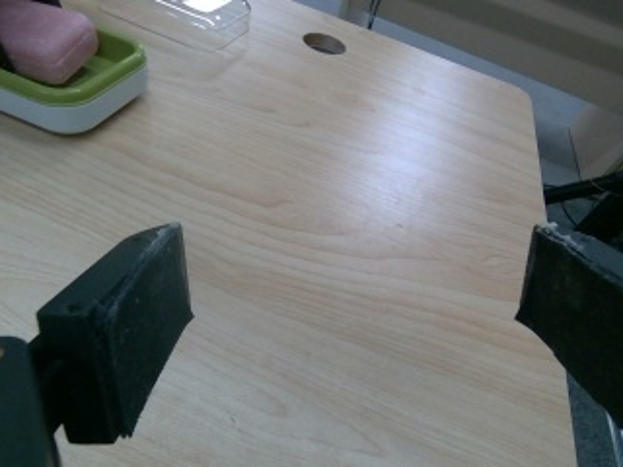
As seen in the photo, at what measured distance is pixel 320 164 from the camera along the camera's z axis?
1.067ft

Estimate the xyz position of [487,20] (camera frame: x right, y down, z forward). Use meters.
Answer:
(0.598, -0.724, 1.399)

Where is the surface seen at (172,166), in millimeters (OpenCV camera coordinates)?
(-93, -45, 290)

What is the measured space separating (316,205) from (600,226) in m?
1.35

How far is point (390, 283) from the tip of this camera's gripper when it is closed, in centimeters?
15.6

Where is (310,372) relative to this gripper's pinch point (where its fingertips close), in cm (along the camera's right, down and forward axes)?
(-1.5, 6.3, 10.0)

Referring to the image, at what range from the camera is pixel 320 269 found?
257 mm

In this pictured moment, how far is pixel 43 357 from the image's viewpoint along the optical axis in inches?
2.59

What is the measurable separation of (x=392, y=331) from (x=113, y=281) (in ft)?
0.62

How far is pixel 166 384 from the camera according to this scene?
0.639ft

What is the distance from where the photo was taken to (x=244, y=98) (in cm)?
36.4

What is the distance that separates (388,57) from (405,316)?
346 millimetres

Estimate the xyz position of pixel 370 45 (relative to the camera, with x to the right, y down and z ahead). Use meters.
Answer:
(0.070, -0.221, 0.493)

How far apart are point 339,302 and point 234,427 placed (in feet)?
0.29

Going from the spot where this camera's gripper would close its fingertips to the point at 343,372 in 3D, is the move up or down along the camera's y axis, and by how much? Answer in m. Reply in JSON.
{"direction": "down", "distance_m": 0.065}

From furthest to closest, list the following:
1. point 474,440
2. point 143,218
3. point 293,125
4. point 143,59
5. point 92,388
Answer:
point 293,125
point 143,59
point 143,218
point 474,440
point 92,388

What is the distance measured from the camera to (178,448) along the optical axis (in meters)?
0.18

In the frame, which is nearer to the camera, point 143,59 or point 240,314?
point 240,314

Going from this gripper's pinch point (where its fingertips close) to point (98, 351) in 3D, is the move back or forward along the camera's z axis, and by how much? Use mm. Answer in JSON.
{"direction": "back", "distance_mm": 47}

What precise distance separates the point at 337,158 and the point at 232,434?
216 millimetres

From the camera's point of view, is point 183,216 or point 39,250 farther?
point 183,216

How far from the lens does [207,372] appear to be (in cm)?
20.2

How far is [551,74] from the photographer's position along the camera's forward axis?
1479 millimetres

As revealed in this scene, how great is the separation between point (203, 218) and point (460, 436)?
0.19 metres

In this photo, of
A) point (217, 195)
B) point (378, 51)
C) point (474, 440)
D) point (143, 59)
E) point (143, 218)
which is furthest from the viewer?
point (378, 51)

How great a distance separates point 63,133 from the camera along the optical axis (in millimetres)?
280

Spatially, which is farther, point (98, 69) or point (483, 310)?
point (98, 69)
